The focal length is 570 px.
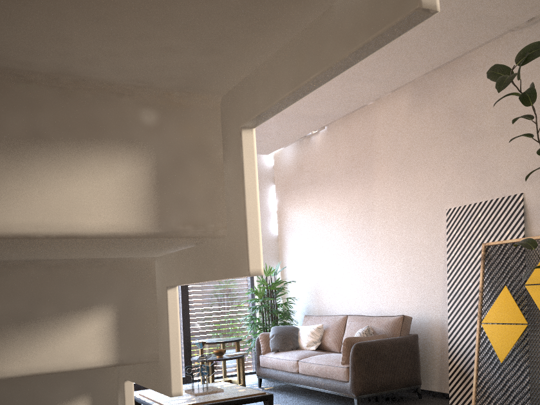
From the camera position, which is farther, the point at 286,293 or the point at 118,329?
the point at 286,293

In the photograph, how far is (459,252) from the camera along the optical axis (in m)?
5.81

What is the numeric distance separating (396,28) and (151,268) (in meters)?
0.62

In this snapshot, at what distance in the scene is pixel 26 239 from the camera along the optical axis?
1.96 ft

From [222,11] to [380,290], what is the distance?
6751mm

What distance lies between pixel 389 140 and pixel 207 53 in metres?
6.56

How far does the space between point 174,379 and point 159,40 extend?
0.53 meters

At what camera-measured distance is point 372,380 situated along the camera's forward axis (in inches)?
223

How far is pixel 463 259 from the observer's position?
5.76m

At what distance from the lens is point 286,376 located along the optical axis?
678cm

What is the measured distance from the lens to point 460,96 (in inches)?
235

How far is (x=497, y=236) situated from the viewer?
542cm

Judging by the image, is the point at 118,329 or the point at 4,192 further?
the point at 118,329

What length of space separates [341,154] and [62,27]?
24.3 feet

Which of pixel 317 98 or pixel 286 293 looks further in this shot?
pixel 286 293

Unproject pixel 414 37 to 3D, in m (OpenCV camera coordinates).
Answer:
(1.29, -1.46, 5.16)

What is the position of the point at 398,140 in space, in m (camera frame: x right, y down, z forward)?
(1.52, -0.74, 6.81)

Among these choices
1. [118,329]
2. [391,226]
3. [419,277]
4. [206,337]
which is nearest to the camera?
[118,329]

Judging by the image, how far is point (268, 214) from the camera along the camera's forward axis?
9303 millimetres

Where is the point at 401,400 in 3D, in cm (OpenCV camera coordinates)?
(142, 214, 599)

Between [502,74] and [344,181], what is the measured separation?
359 centimetres

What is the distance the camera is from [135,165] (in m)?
0.65

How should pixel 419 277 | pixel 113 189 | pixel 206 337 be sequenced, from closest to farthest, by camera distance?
pixel 113 189 → pixel 419 277 → pixel 206 337
